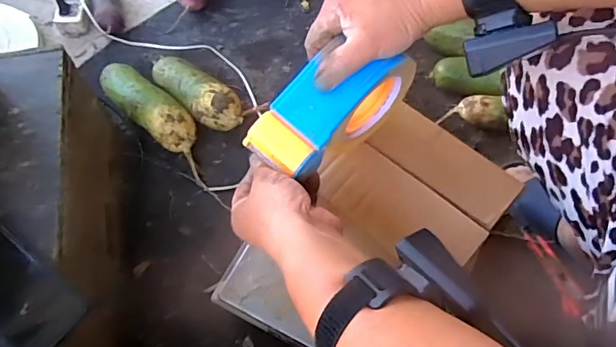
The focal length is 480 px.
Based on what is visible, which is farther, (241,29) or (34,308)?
(241,29)

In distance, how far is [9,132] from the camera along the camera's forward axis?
0.616 m

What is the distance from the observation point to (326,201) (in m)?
0.491

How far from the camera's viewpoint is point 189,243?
2.487ft

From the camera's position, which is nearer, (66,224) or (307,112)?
(307,112)

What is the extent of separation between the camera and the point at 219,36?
3.108ft

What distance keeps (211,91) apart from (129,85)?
13.8 cm

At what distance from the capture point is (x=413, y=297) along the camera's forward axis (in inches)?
12.06

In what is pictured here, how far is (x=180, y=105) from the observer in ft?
2.654

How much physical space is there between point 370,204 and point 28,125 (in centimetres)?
45.4

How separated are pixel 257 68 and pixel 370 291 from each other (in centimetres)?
69.0

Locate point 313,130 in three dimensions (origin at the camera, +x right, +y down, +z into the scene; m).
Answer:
(0.005, -0.037, 0.411)

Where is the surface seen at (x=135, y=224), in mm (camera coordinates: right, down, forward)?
(-274, 81, 763)

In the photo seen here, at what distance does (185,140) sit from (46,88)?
0.220 metres

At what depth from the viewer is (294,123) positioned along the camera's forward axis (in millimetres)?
415

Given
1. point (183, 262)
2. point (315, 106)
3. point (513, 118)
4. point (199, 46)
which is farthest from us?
point (199, 46)

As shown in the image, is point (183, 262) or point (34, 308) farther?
point (183, 262)

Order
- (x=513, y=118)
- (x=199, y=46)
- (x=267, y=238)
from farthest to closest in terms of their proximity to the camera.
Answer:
(x=199, y=46)
(x=513, y=118)
(x=267, y=238)

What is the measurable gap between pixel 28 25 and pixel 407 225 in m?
0.859

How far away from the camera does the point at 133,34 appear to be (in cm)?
93.9

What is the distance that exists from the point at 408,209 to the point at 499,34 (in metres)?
0.185

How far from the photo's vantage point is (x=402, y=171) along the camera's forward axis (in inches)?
19.53

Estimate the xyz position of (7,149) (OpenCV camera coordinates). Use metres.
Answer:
(-0.375, -0.030, 0.602)
